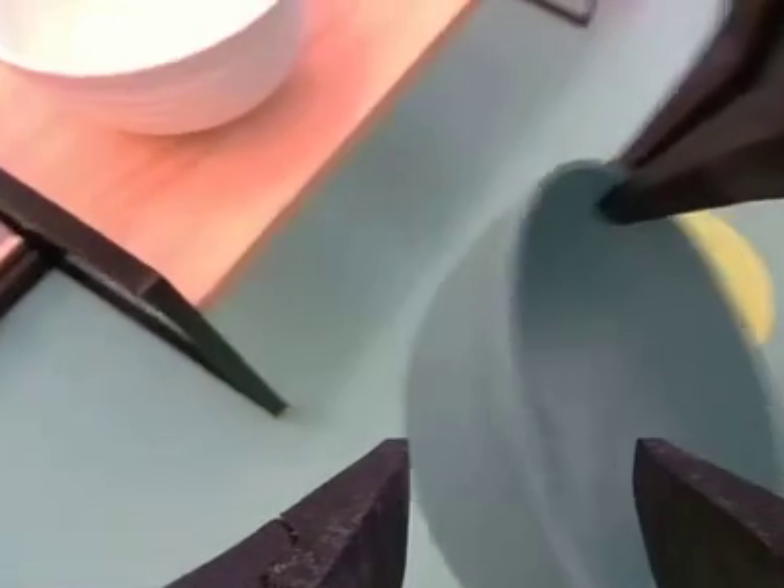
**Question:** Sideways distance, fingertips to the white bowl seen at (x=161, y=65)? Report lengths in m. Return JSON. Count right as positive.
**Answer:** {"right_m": -0.119}

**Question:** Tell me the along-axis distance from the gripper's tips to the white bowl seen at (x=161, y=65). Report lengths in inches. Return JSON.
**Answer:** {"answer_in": 5.9}

